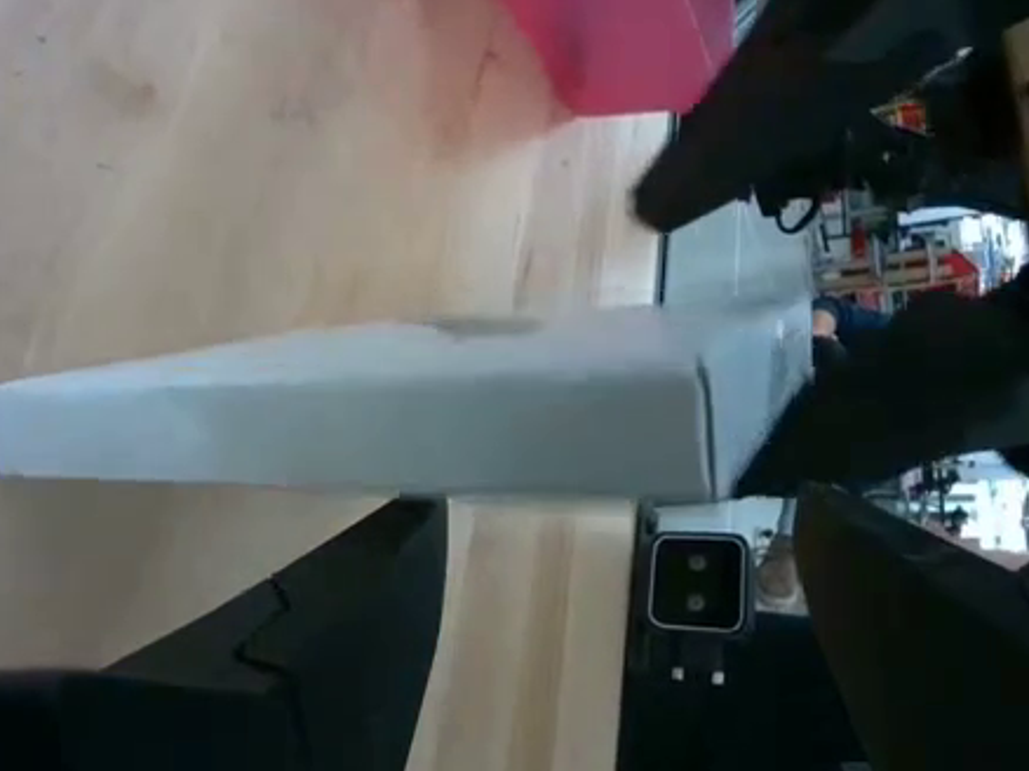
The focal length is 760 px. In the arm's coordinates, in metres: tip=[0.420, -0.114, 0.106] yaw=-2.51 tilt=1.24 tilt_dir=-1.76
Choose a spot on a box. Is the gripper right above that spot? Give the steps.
Box: at (386, 400)
Spot straight below the gripper: (153, 552)
Offset right in the picture ≈ -0.039 m (measured in the arm's xy plane; from this camera angle, the point appears right of the landing spot)
Offset up in the picture ≈ 0.008 m
Picture right, in the arm's axes = (cos(yaw), sin(yaw)) = (cos(-2.51), sin(-2.51)) = (-0.807, -0.590)
Picture up, in the arm's axes = (-sin(yaw), cos(yaw)) = (0.590, -0.807)
Move = offset right · picture right + offset up · picture up = -0.039 · (-0.807, -0.590) + 0.008 · (0.590, -0.807) = (0.036, 0.017) m
Goal = tip + move = (0.420, -0.114) + (0.036, 0.017) = (0.456, -0.097) m
Distance to move = √(0.036² + 0.017²) = 0.040 m
Lined up (within 0.02 m)? 0.040 ≥ 0.02, so no
